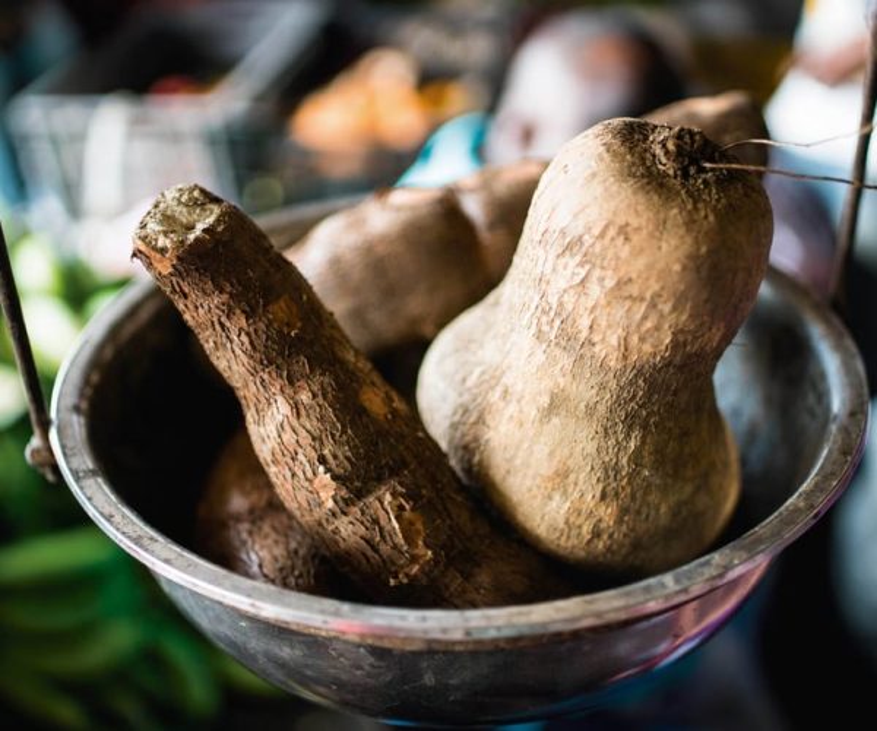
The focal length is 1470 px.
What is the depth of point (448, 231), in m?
0.692
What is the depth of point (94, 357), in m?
0.645
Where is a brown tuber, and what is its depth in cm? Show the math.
Position in the image: (458, 236)
Opposite edges: (322, 297), (756, 104)
Apparent size = √((756 - 322)² + (297 - 104)²) = 475 px
True size ≈ 22.3 cm
Distance = focal length × true size / apparent size = 1470 × 22.3 / 475 = 69.0 cm
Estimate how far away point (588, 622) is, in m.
0.487
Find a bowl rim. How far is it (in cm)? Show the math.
Position in the image: (461, 620)
Opposite edges: (92, 515), (841, 491)
Apparent size = √((841 - 92)² + (515 - 491)²) = 749 px
True size ≈ 26.2 cm
Distance = focal length × true size / apparent size = 1470 × 26.2 / 749 = 51.4 cm
